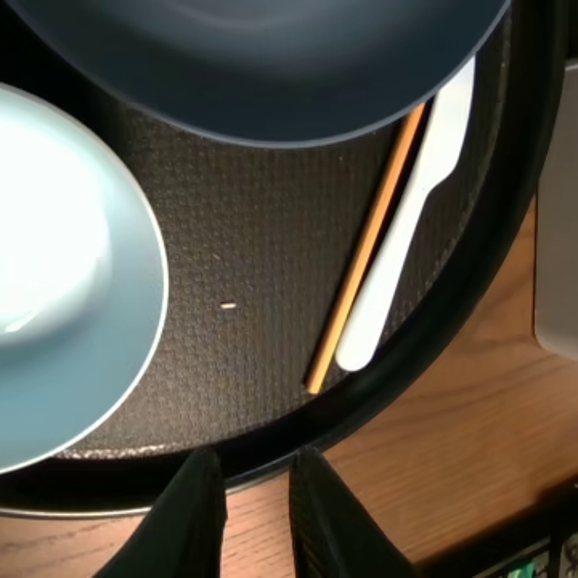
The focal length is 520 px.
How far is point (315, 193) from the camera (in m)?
0.230
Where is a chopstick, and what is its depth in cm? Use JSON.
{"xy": [384, 198], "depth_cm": 23.7}
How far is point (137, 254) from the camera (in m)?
0.178
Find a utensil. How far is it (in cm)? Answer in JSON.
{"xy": [451, 106], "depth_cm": 23.6}
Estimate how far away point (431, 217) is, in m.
0.255
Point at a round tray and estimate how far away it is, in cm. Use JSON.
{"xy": [262, 209], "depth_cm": 22.4}
